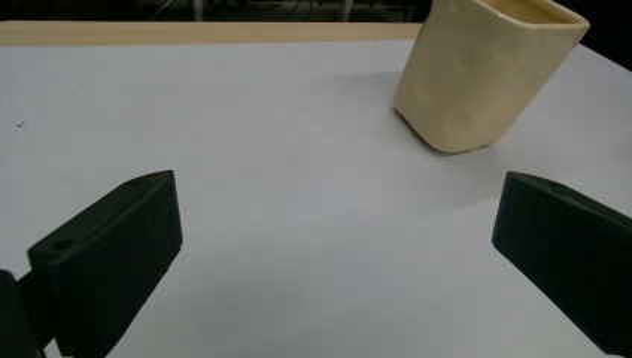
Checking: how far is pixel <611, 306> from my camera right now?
The camera is 65 millimetres from pixel <611, 306>.
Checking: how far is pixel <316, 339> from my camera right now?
The camera is 158 millimetres from pixel <316, 339>.
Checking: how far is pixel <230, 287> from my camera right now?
The camera is 168 millimetres from pixel <230, 287>.
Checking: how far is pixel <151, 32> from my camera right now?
The camera is 364 millimetres from pixel <151, 32>.
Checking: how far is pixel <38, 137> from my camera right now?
The camera is 212 millimetres from pixel <38, 137>.
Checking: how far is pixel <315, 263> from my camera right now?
The camera is 186 millimetres from pixel <315, 263>.
